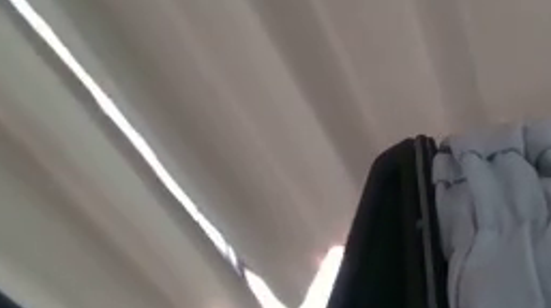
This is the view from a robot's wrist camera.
I'm trying to figure out if the point at (316, 182) or the point at (129, 45) is closer to the camera. Which?
[A] the point at (129, 45)
[B] the point at (316, 182)
-> [A]
So which is further, the point at (213, 13) or the point at (348, 137)?
[A] the point at (213, 13)
[B] the point at (348, 137)
-> [B]
What distance is the point at (13, 262) from the camera at?
[A] 0.59 meters
[B] 1.03 meters
-> [B]
Let me check the distance from the point at (213, 13) to the point at (348, 137).
[A] 0.30 meters
[B] 0.48 meters
-> [A]
Give me the depth of the point at (288, 214).
[A] 1.16 meters
[B] 1.63 meters
-> [A]
What is the Euclidean distance between the point at (316, 182) and the point at (288, 214)?
[A] 0.33 meters
[B] 0.08 meters
[C] 0.16 meters
[D] 0.04 meters
-> [B]
Check whether the distance from the camera to the point at (110, 103) is below 1.5 meters.
[A] Yes
[B] No
-> [A]
